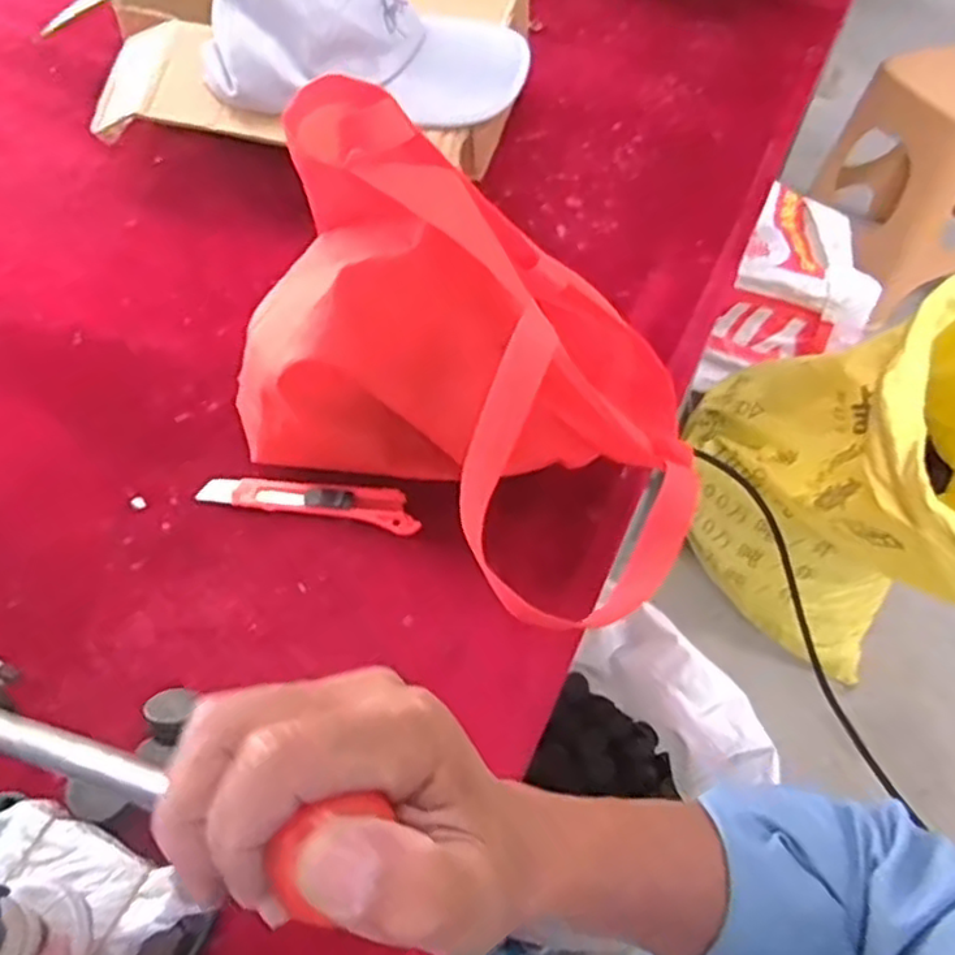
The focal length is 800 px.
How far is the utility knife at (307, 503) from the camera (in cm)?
58.0
